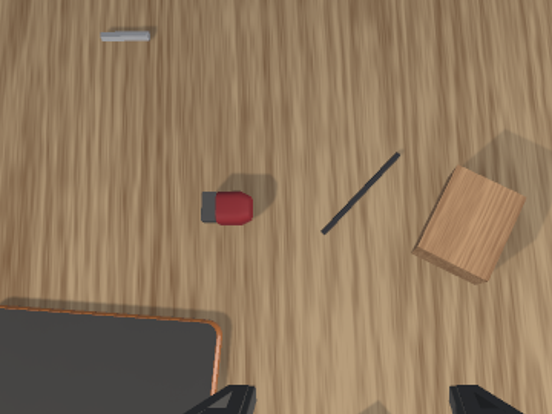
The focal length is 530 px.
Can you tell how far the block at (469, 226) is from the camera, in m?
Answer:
0.305 meters
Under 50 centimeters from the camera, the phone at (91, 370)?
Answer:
yes
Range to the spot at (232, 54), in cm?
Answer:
38.3 centimeters
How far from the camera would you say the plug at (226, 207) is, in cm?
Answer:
34.0 centimeters
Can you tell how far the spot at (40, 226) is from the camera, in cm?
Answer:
37.4 centimeters
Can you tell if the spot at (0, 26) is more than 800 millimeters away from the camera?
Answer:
no
